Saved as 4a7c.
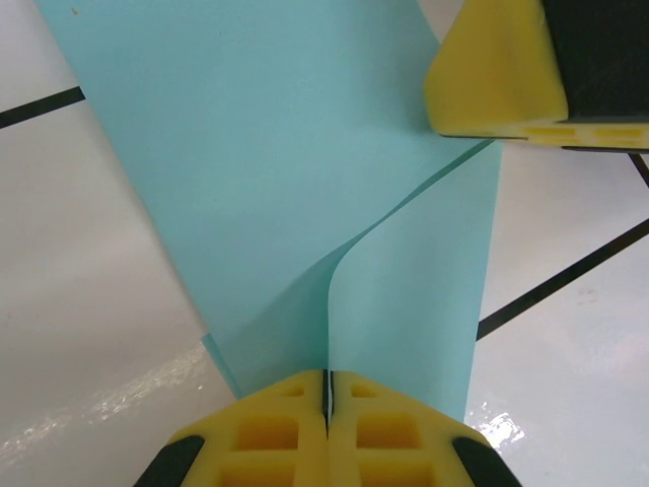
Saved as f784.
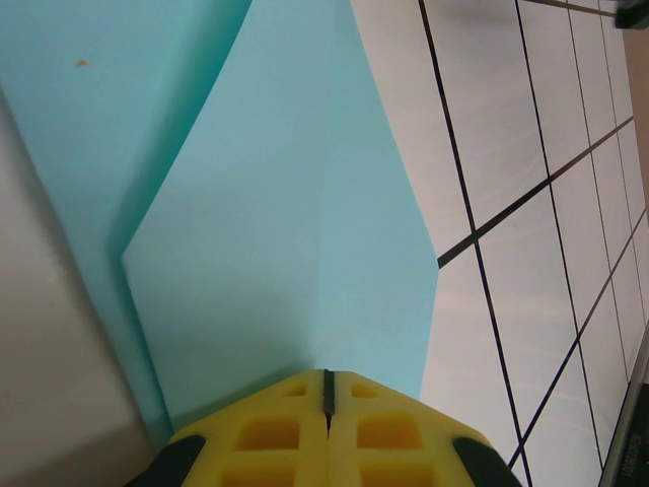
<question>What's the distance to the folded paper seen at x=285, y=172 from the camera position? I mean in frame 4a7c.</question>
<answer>~4.1 in</answer>
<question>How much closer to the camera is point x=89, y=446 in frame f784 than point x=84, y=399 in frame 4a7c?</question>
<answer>0.9 in</answer>
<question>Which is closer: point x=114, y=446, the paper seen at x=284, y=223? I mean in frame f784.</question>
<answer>point x=114, y=446</answer>
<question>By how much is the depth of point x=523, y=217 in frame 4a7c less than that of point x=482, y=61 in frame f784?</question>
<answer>2.4 in</answer>
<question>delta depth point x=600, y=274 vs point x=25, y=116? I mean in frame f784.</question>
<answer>~9.0 in</answer>
